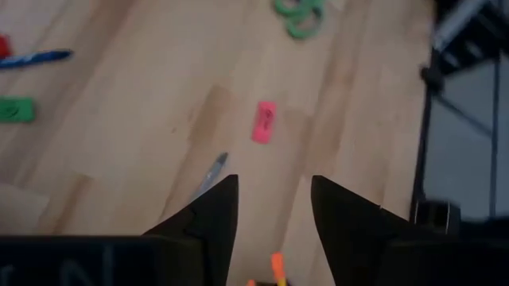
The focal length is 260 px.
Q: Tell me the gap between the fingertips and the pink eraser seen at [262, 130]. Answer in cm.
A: 20.3 cm.
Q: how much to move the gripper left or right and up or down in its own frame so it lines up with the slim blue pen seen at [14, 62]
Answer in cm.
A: 22.3 cm left and 4.7 cm up.
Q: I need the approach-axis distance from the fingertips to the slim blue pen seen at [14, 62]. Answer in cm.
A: 13.9 cm.
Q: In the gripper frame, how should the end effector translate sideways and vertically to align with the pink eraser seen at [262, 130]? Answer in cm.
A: 0.3 cm left and 3.3 cm down.
